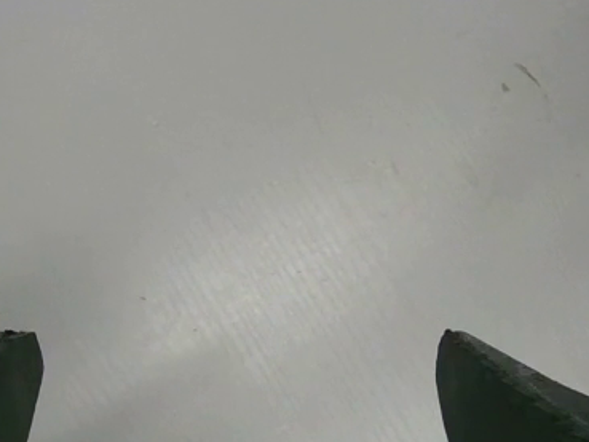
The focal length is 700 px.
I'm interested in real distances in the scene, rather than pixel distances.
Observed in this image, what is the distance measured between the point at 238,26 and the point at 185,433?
0.657ft

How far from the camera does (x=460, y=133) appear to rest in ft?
1.216

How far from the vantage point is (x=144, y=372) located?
1.028ft

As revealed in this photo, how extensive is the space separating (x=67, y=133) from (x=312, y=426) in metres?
0.181

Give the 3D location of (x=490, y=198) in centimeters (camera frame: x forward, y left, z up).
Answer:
(36.8, -10.1, 1.1)

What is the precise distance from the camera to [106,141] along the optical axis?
1.072 ft

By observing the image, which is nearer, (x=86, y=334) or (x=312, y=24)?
(x=86, y=334)

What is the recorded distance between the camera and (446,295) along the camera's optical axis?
1.161 feet

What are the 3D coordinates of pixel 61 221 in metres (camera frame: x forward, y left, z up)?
(0.316, 0.109, 0.000)

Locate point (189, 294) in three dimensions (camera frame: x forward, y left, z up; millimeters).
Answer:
(324, 50, -35)

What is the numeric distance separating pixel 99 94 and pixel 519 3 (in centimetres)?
23.0

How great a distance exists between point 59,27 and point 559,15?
0.266 metres

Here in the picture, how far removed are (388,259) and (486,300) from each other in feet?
0.182

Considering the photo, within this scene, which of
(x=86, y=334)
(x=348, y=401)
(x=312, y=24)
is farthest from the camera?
(x=312, y=24)

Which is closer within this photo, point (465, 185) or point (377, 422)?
point (377, 422)

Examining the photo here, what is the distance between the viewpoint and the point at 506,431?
11.0 centimetres

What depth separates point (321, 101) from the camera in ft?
1.167

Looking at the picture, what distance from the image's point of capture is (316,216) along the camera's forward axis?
1.132 feet

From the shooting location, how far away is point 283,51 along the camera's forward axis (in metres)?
0.355

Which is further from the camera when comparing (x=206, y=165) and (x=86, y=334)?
(x=206, y=165)

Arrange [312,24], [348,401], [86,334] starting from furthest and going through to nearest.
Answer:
[312,24] > [348,401] > [86,334]

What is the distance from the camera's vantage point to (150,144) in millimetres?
332

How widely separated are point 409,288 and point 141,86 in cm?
16.5
